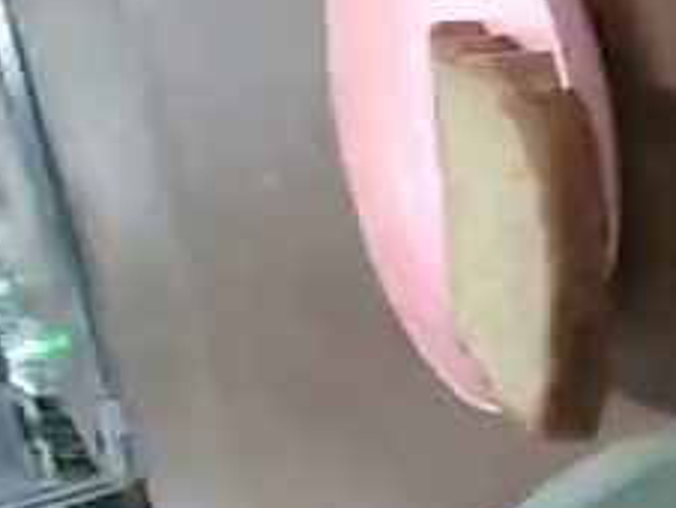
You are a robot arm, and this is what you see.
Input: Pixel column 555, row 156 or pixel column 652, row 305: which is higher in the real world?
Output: Pixel column 555, row 156
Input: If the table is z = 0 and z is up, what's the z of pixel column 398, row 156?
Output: 1.6 centimetres
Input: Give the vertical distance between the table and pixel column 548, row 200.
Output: 5.3 centimetres
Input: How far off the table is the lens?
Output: 19.4 centimetres
